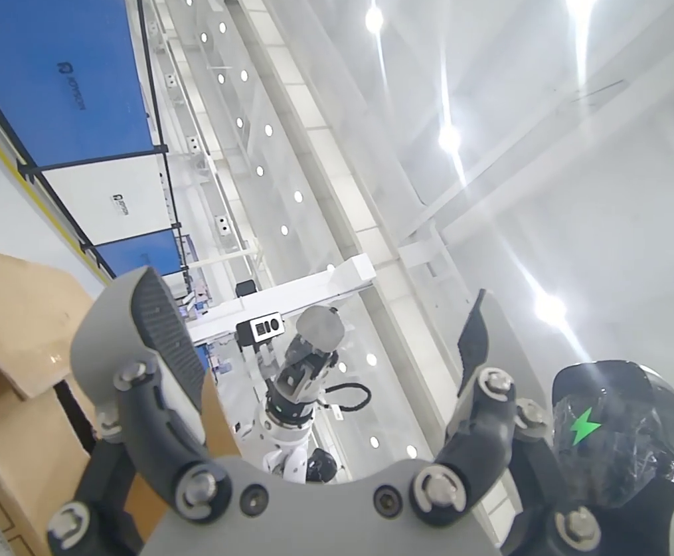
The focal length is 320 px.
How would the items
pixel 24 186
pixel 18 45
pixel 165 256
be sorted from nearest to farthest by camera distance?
1. pixel 18 45
2. pixel 24 186
3. pixel 165 256

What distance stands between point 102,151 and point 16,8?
3.831ft

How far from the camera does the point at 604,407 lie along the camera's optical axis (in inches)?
16.79

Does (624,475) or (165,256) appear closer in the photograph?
(624,475)

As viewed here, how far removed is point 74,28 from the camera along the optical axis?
166.9 cm

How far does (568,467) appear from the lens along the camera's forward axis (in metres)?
0.42

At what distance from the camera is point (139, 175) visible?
9.634 feet

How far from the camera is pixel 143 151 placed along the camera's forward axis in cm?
271.8

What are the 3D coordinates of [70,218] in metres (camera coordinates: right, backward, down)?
(-2.684, -2.984, -0.604)

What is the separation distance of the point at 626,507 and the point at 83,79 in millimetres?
3046

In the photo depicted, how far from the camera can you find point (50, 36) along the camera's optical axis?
1639 millimetres

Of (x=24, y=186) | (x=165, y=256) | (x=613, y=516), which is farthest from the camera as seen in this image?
(x=165, y=256)

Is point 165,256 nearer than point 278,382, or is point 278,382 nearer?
point 278,382

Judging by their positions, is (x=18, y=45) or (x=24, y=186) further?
(x=24, y=186)

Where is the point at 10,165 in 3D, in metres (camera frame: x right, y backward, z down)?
(-2.431, -2.123, -0.843)

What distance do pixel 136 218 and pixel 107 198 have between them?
1.527 ft

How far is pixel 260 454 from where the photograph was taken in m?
0.40

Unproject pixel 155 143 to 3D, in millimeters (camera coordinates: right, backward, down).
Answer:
(-1642, -2737, -1221)

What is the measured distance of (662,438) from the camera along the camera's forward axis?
0.37 meters

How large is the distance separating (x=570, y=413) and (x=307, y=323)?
428mm

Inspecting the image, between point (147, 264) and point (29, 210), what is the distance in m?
2.25

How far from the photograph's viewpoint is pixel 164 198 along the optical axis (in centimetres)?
340.9

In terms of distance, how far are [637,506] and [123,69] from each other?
9.824 feet
